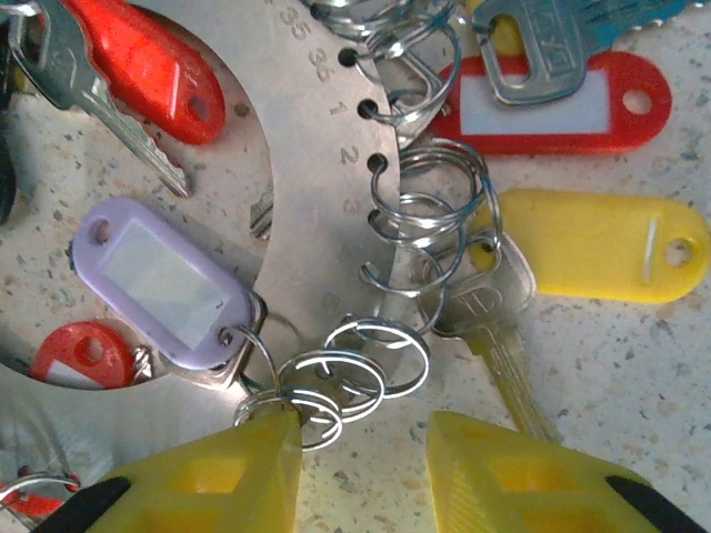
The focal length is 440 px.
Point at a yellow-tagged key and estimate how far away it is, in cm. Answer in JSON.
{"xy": [628, 249], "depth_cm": 8.9}
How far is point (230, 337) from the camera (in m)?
0.10
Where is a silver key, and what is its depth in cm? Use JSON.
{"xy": [64, 77], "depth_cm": 9.6}
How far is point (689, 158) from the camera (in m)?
0.09
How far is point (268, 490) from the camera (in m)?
0.07
